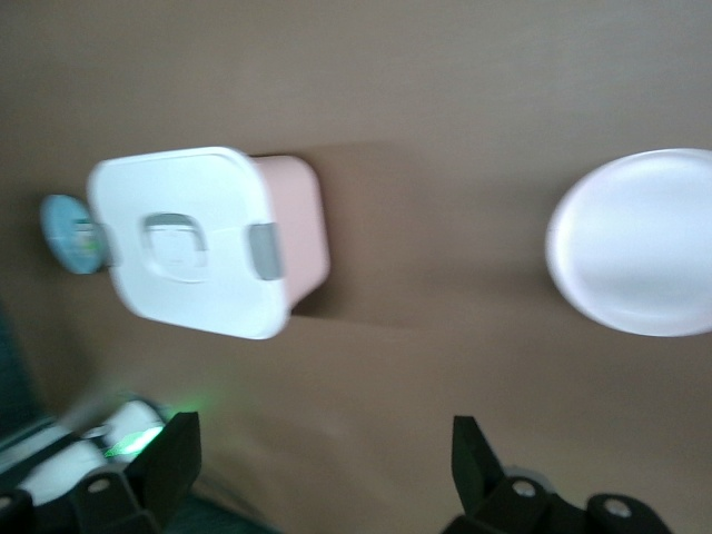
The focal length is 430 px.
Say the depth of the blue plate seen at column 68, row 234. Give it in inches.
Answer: 38.3 in
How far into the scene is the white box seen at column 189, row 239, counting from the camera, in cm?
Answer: 54.5 cm
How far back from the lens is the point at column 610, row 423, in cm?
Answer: 50.1 cm
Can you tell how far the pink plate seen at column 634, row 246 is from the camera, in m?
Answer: 0.431 m
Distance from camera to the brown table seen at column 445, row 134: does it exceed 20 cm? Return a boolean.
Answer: true
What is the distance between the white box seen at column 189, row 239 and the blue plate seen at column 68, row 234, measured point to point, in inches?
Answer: 24.5 in
